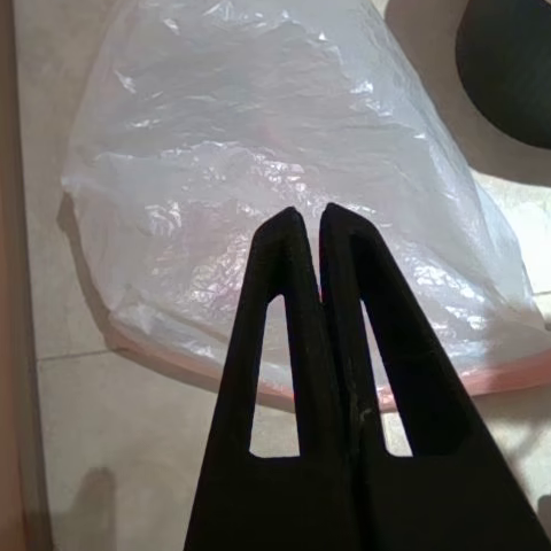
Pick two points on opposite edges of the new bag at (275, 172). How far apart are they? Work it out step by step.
True size ≈ 31.7 cm
Opposite edges: (63, 168), (472, 176)
Apparent size = sqrt((472 - 63)^2 + (176 - 168)^2) = 409 px
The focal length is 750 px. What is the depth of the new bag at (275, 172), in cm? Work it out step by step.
Depth = focal length * true size / apparent size = 750 * 31.7 / 409 = 58.1 cm
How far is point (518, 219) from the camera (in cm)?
70.7
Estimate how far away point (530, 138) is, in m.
0.72
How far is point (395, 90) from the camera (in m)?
0.57
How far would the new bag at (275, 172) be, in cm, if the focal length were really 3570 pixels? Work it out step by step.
Depth = focal length * true size / apparent size = 3570 * 31.7 / 409 = 276.7 cm
